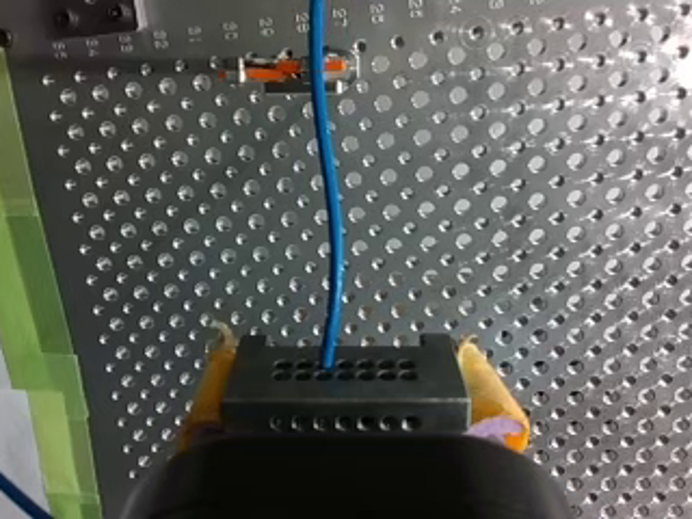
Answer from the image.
what's the real distance point 210,466 to point 169,44
Use cm. Tell me briefly.
=> Around 32.5 centimetres.
Depth of point 48,440 from the viewer in cm? Tell me briefly.
=> I'd say 44.3 centimetres.
depth from camera for point 610,128
Use cm. Tell me briefly.
=> 34.7 centimetres.
Let me know the depth of point 169,44. Use cm. Tell me briefly.
=> About 36.0 centimetres.
Can you measure point 669,340 to point 610,128 in cm? Tell me briefly.
=> That's roughly 12.7 centimetres.
